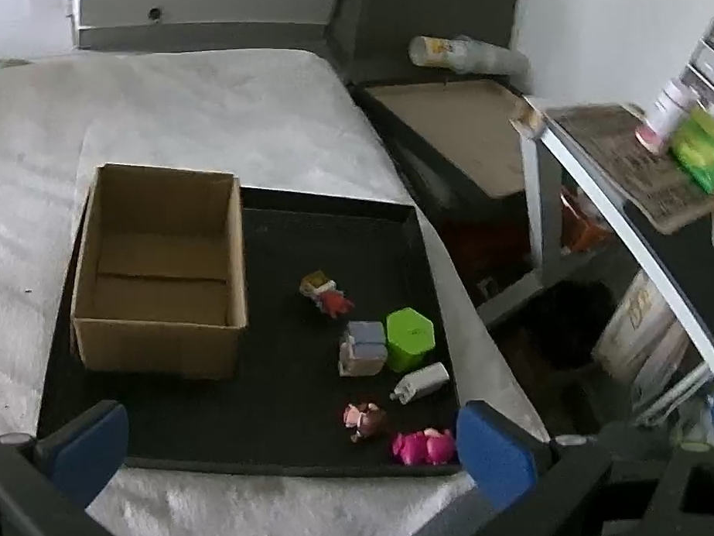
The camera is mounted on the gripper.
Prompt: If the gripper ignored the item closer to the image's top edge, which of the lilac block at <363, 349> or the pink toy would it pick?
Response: the pink toy

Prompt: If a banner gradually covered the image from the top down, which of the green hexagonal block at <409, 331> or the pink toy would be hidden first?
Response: the green hexagonal block

